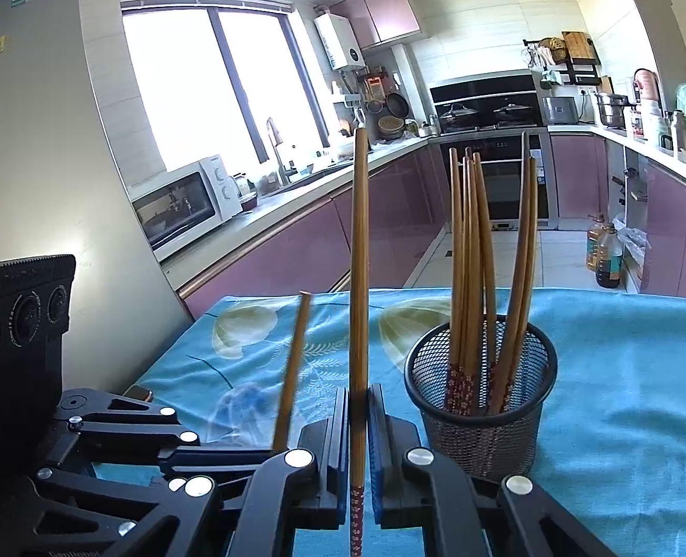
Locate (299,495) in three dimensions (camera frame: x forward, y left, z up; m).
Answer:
(0.064, 0.011, -0.052)

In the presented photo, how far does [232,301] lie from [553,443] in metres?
0.555

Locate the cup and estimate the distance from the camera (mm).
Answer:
(481, 401), 184 mm

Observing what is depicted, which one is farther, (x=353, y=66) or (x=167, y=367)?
(x=353, y=66)

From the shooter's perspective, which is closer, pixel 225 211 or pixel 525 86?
pixel 225 211

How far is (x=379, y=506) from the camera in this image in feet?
0.201

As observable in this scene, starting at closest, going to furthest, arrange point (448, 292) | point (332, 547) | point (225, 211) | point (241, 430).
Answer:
point (332, 547) < point (241, 430) < point (448, 292) < point (225, 211)

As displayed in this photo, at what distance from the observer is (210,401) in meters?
0.358

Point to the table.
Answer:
(666,426)

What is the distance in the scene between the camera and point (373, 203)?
1521 mm

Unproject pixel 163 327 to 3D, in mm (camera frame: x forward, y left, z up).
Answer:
(575, 365, -89)

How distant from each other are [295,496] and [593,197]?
2.526 m

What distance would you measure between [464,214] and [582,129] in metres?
2.236

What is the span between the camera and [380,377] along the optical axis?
31.0cm

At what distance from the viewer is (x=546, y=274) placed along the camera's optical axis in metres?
1.589

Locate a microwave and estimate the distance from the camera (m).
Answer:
(185,207), 0.937 m

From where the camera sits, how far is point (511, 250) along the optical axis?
6.403ft

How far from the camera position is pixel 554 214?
1966 millimetres

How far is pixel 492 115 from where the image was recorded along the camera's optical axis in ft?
6.706

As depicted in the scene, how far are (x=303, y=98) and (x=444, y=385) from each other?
2.521 m
